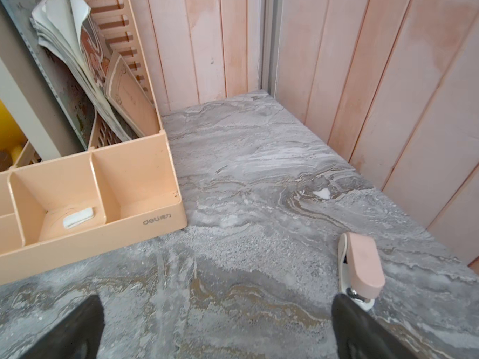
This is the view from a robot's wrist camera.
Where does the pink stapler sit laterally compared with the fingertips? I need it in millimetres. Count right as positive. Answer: 127
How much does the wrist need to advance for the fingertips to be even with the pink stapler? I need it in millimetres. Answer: 96
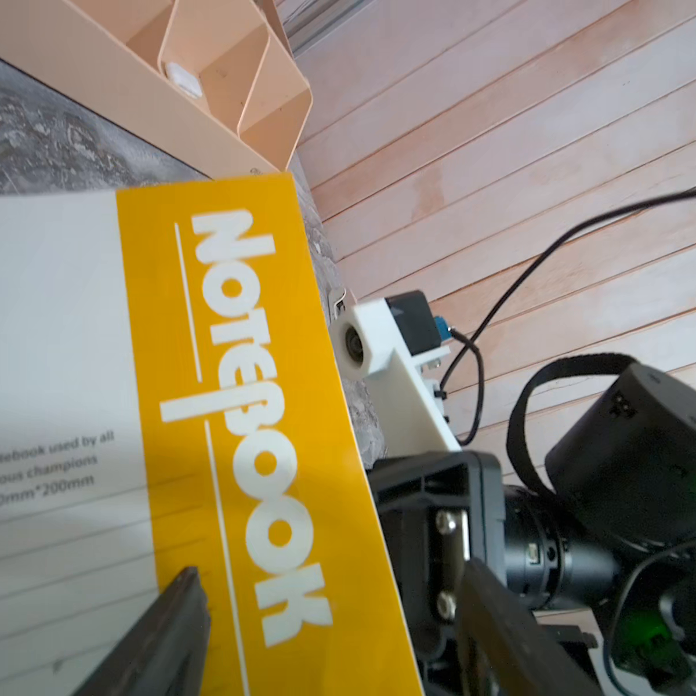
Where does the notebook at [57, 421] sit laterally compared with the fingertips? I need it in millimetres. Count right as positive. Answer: -69
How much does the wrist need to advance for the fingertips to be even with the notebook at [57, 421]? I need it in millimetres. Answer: 19
